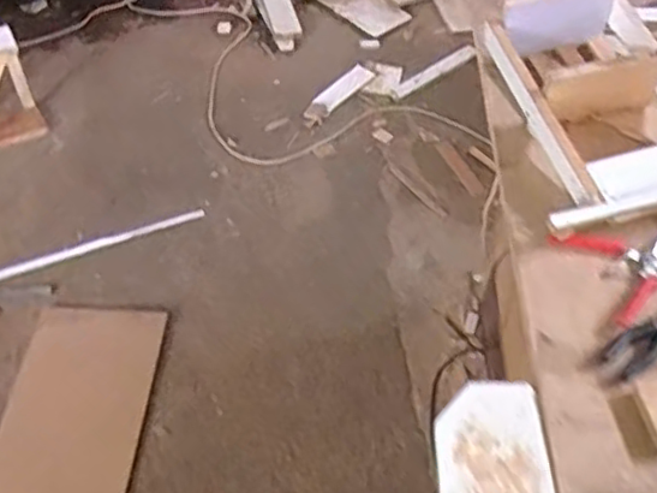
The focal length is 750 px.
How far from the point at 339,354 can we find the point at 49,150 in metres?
1.078

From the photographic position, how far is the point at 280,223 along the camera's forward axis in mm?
1968

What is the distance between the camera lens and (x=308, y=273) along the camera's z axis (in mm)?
1864

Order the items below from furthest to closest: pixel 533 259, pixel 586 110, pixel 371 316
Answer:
1. pixel 371 316
2. pixel 586 110
3. pixel 533 259

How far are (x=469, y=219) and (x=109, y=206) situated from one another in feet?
3.177

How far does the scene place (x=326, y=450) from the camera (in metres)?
1.589

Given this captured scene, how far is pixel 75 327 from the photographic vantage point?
1758mm

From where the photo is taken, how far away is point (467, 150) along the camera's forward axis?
223.1cm

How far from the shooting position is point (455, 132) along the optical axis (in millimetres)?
2280

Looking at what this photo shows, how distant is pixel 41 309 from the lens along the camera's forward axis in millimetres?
1782

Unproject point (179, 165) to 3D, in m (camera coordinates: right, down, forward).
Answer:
(-0.422, -0.230, 2.136)

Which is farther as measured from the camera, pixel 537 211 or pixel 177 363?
pixel 177 363

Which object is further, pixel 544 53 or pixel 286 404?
pixel 286 404

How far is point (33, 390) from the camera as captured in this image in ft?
5.383

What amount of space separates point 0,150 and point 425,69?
132.6 cm

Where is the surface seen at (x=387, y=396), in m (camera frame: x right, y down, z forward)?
(0.131, 0.332, 1.664)

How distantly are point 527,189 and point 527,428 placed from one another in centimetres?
36.0

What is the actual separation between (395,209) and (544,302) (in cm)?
114.0

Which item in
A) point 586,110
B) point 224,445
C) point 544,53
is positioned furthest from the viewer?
point 224,445

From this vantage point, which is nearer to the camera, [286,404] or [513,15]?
[513,15]

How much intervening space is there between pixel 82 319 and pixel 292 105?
0.914 m

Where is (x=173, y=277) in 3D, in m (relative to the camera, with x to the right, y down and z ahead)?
(-0.383, 0.076, 1.868)

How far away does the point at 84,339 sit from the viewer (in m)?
1.733
